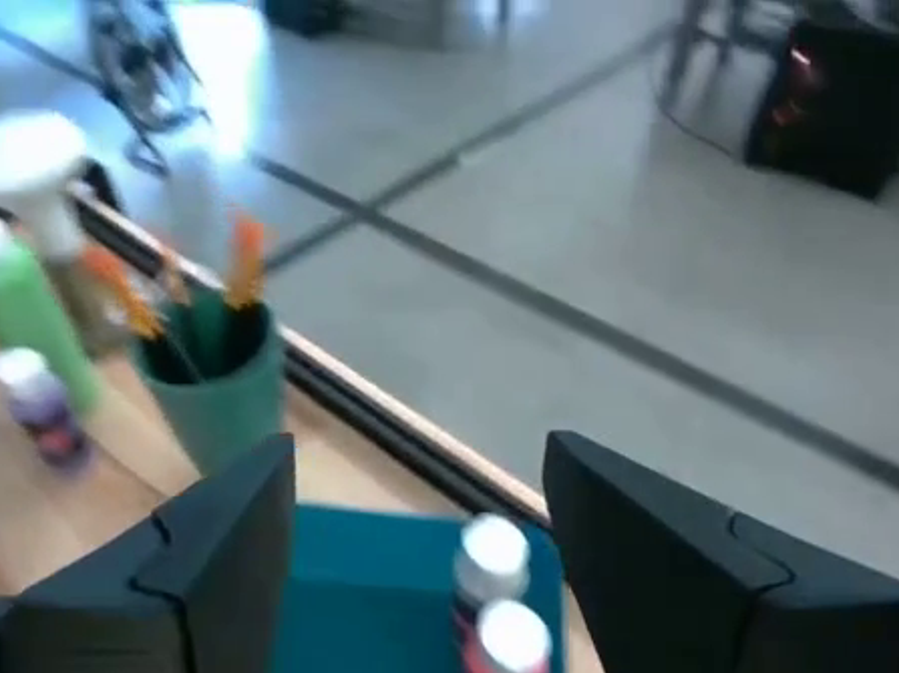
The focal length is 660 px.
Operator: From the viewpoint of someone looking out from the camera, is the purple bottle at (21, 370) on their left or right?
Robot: left
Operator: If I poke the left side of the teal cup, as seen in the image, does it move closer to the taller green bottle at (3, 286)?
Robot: no
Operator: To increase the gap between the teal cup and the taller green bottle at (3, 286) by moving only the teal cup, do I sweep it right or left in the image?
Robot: right
